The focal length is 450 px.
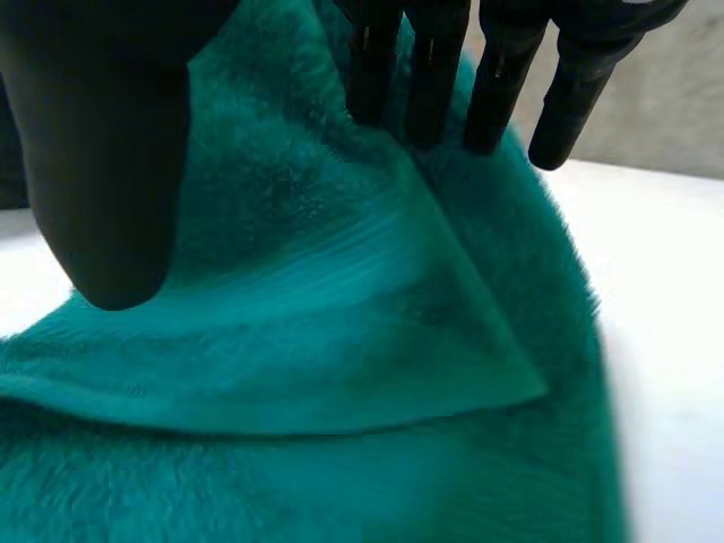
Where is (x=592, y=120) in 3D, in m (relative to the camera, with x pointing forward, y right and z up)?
(0.541, 0.286, 0.180)

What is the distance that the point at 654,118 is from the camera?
502mm

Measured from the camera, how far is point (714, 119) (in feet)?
1.54

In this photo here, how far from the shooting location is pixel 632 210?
36.6 centimetres

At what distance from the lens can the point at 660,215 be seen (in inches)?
14.07

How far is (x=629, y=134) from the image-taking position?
522 mm

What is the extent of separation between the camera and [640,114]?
0.51 m

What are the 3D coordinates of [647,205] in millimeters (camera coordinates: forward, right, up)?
(382, 250, 54)

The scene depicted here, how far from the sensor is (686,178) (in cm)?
48.5

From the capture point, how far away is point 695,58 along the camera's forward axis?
46.3 centimetres

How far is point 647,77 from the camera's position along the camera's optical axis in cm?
49.3

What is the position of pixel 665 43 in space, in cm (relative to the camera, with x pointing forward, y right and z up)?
(47.4, 33.0, 24.1)
